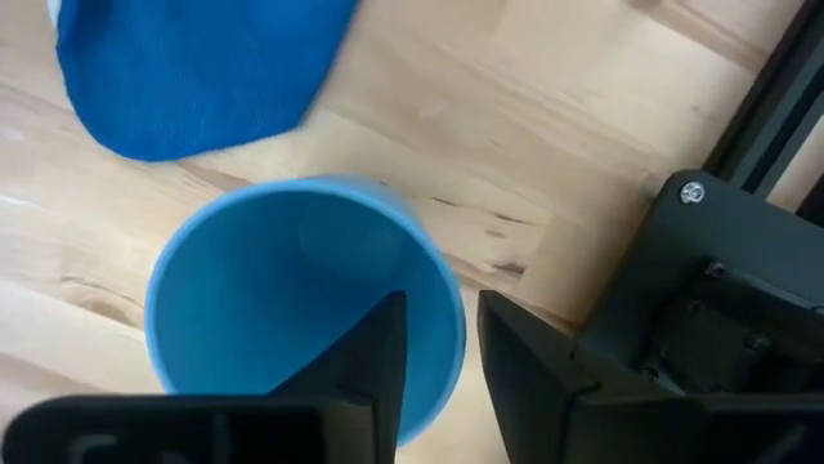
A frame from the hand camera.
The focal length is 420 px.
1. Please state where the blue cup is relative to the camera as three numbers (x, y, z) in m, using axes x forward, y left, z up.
(0.168, 0.053, -0.012)
